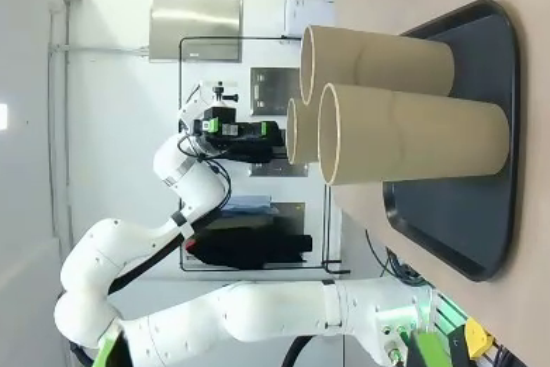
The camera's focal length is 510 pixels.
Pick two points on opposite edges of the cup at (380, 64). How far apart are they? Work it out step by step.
Actual size ≈ 16.7 cm
Edges: (301, 64), (453, 64)
Size in the image = 453 - 301 = 152 px
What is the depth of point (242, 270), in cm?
428.4
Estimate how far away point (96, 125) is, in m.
4.181
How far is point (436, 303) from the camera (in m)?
0.886
